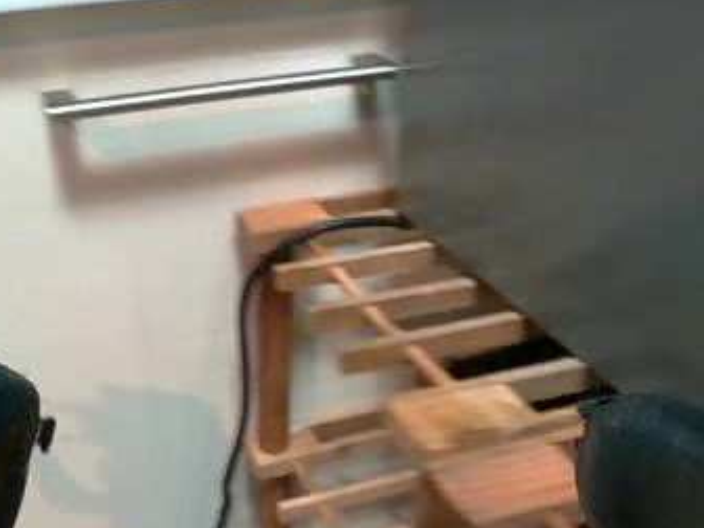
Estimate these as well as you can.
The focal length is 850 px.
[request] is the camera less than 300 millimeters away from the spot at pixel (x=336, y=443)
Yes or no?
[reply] no
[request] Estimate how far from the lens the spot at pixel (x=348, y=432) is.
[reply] 600 millimeters
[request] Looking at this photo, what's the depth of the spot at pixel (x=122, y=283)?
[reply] 503 millimeters
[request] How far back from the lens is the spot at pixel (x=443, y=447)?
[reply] 333 millimeters
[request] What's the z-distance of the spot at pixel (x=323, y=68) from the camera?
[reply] 501 millimeters
